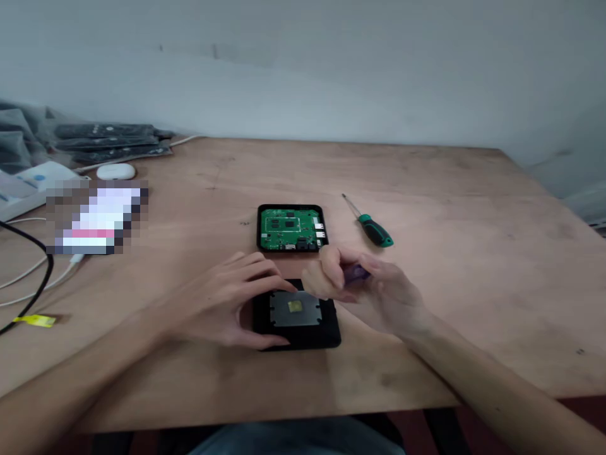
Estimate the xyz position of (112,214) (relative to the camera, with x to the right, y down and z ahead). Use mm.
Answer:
(-314, -27, 293)

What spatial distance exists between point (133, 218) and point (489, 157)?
850mm

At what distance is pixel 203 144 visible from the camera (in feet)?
1.406

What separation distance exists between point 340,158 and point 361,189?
11.7 cm

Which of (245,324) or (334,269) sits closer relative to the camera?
(334,269)

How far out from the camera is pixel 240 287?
0.661ft

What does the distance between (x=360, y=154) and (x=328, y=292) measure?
0.441 metres

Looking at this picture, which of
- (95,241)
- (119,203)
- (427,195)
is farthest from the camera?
(427,195)

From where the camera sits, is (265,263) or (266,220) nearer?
(265,263)

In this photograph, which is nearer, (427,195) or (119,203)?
(119,203)

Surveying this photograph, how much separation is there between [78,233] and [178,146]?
0.297 metres

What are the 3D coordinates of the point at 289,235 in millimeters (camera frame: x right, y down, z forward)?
(-23, 17, 317)

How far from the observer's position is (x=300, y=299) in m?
0.262

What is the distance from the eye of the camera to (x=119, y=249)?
30.9 centimetres

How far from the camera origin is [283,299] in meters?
0.259

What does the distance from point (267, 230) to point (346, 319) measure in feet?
0.653

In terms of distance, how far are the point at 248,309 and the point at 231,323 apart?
0.056 meters

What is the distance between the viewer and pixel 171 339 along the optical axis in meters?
0.184

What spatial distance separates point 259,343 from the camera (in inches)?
8.21

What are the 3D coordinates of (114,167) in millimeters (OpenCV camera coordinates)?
(-344, -144, 326)

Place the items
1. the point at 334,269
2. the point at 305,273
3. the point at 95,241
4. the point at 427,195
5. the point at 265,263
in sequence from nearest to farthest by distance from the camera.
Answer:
the point at 334,269 → the point at 305,273 → the point at 265,263 → the point at 95,241 → the point at 427,195

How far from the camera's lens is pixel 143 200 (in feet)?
1.085

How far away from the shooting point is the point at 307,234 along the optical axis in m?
0.323
